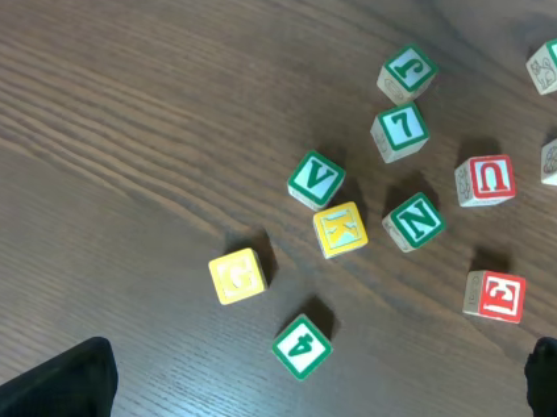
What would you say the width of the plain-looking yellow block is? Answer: 3 centimetres
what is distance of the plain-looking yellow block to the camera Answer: 28 centimetres
